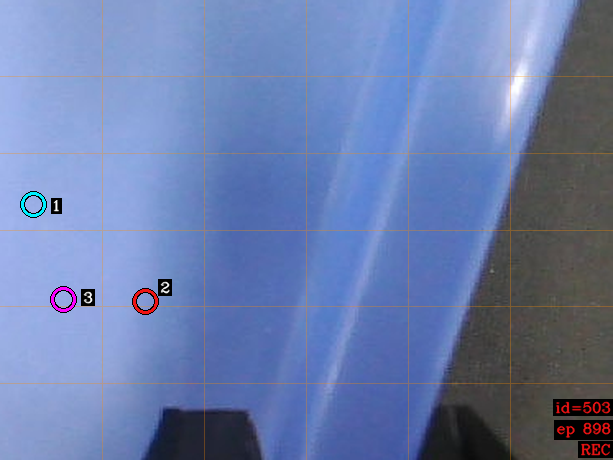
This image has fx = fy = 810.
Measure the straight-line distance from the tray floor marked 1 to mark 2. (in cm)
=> Somewhere around 2.6 cm.
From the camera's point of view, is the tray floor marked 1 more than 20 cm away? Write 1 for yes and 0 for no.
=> 0
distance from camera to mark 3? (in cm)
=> About 14.6 cm.
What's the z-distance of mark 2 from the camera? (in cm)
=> Looks like 14.6 cm.
